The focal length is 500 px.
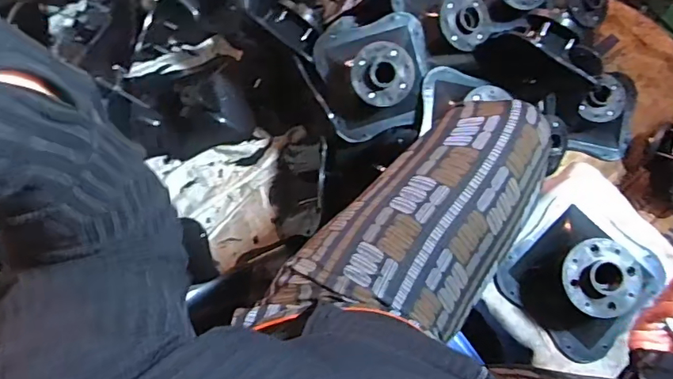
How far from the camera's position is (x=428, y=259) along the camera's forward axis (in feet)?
1.830

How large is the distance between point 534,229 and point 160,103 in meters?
0.753

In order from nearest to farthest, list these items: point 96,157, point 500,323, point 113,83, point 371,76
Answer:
point 96,157
point 500,323
point 371,76
point 113,83

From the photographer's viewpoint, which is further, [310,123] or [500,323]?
[310,123]

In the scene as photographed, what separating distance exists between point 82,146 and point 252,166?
2.534ft

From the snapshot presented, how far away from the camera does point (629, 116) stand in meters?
0.972

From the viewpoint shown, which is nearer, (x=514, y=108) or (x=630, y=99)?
(x=514, y=108)

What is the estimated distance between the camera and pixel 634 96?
3.264ft

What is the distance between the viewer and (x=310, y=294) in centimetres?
55.9

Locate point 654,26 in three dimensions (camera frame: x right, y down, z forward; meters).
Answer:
(0.660, -0.339, 0.990)

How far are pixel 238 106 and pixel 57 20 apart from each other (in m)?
0.417

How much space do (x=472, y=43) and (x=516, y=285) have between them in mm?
411

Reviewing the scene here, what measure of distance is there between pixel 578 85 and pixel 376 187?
1.776 feet

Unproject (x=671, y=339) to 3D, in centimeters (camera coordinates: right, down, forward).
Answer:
(31.8, 14.2, 44.4)

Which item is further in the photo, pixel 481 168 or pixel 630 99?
pixel 630 99

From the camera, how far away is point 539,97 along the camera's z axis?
38.10 inches

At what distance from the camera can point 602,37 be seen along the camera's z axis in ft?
3.379

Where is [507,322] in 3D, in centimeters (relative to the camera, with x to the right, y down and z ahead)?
(24.0, 18.7, 67.7)

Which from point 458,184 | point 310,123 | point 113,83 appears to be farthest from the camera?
point 310,123

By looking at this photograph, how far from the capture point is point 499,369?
0.632m

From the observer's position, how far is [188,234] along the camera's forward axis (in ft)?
2.923

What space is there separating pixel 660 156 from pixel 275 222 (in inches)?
29.97

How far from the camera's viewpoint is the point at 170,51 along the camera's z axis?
1.046 meters
